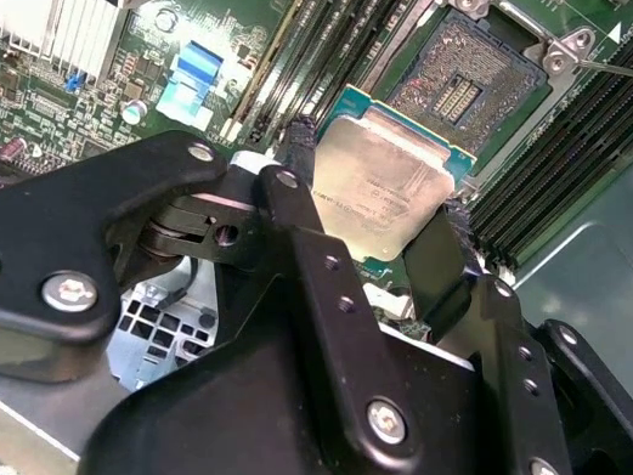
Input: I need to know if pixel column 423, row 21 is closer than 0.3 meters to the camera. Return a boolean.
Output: true
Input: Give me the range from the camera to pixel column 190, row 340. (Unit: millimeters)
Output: 303 millimeters
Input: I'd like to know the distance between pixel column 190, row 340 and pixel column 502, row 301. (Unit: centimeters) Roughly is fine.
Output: 23 centimeters
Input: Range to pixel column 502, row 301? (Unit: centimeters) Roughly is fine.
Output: 11 centimeters
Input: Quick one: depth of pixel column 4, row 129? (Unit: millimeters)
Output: 230 millimeters
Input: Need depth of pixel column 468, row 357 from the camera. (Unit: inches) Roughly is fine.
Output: 4 inches
